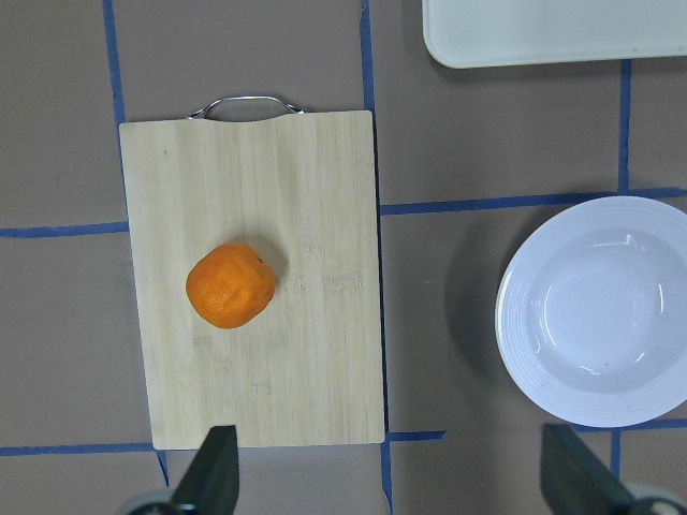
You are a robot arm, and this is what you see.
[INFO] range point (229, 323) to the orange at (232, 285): 3.5cm.
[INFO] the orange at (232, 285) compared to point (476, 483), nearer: The orange at (232, 285).
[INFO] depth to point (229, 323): 42.8cm.
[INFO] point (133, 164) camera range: 46.9cm.
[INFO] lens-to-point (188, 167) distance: 46.9cm.
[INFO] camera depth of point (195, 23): 46.3cm.
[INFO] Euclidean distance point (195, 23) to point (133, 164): 14.4cm.
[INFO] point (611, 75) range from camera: 46.5cm.
